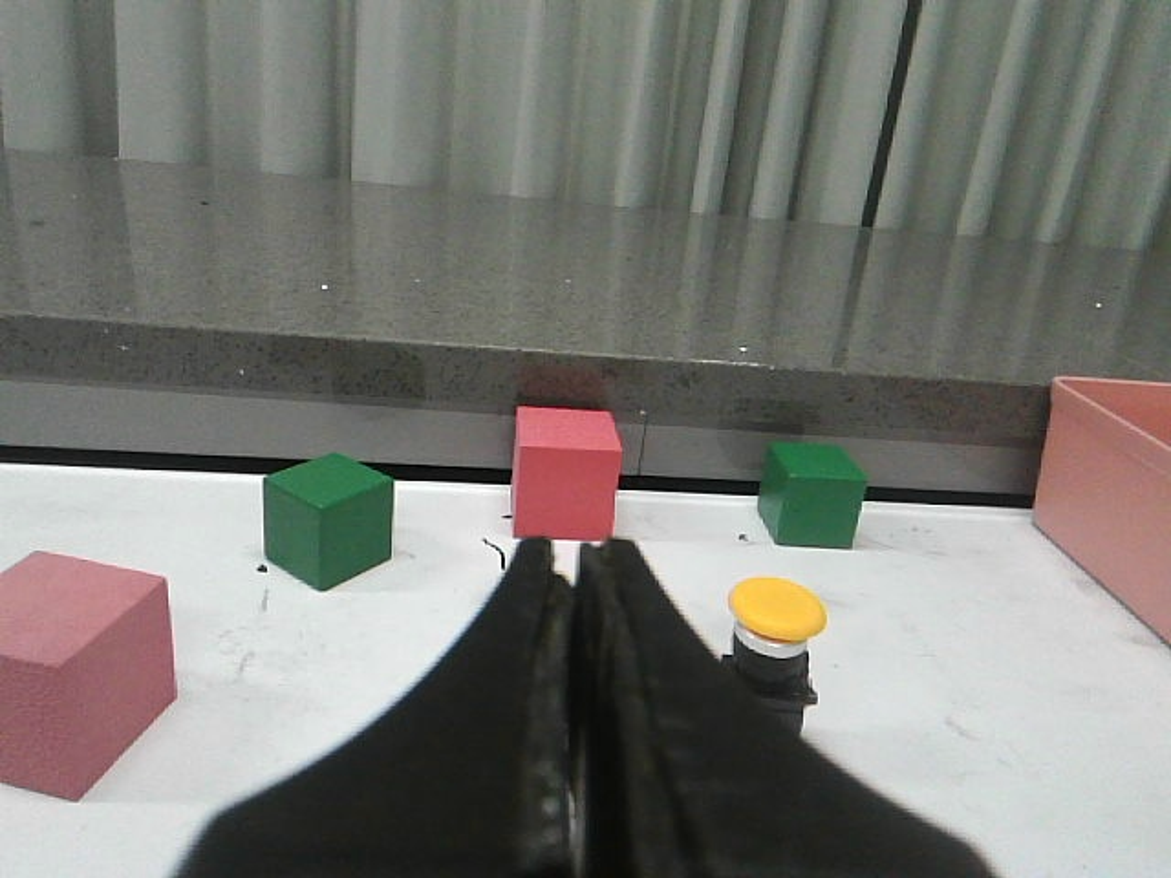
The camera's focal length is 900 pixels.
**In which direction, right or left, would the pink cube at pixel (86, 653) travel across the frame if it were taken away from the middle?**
left

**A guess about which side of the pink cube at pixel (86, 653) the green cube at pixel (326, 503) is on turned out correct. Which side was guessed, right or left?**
right

